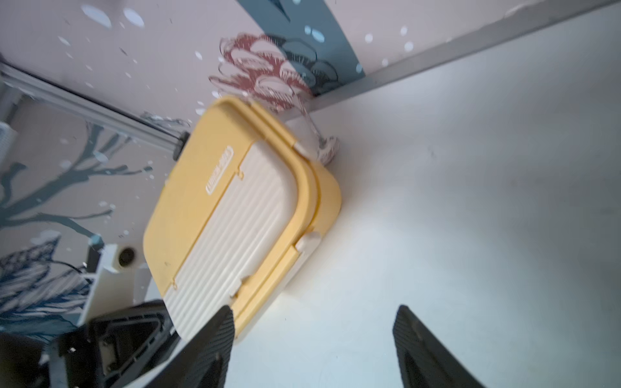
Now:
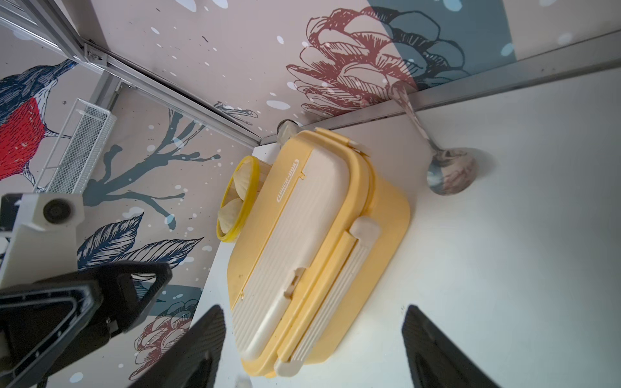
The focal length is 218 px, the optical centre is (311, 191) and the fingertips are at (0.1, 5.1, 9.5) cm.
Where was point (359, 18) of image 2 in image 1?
[259, 41]
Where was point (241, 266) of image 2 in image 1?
[167, 254]
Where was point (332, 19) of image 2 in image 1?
[239, 41]
